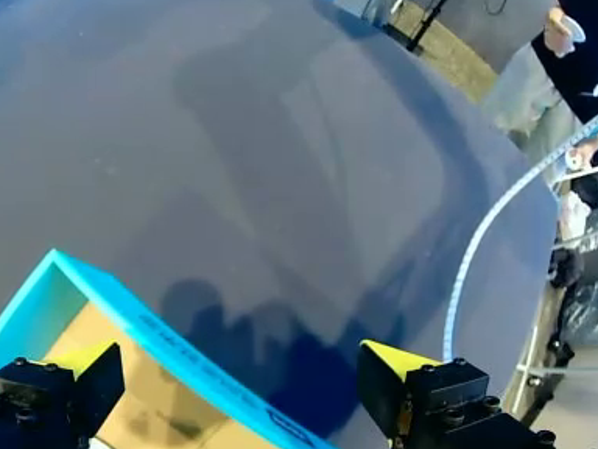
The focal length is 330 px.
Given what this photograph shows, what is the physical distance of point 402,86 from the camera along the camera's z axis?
1.759 feet

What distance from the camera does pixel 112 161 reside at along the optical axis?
37.6cm

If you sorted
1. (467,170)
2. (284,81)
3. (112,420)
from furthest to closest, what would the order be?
(467,170)
(284,81)
(112,420)

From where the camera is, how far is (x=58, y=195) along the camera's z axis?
0.344 m

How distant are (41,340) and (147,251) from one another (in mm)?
166

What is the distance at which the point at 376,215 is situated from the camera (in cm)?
44.5

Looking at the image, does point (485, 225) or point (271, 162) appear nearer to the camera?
point (271, 162)

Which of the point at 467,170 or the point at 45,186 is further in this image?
the point at 467,170

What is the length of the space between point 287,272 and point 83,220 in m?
0.263

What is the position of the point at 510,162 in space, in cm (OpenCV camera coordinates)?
(43.6, -12.0, 56.3)

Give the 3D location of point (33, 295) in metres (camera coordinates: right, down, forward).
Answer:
(-0.212, 0.060, 0.199)

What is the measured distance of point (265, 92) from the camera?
0.460m

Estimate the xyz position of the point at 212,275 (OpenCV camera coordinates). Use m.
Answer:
(-0.099, 0.059, 0.370)

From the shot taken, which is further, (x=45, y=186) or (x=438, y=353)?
(x=438, y=353)

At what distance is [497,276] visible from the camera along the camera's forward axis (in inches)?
18.87

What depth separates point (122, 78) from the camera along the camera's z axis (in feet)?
1.354

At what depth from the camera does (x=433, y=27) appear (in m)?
1.904

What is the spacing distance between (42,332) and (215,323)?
0.642 feet

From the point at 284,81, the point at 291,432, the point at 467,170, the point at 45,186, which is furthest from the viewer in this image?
the point at 467,170

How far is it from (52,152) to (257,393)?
42.1cm

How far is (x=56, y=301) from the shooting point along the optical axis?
0.244m

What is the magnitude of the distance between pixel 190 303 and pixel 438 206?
380mm

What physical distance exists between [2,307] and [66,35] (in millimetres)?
482
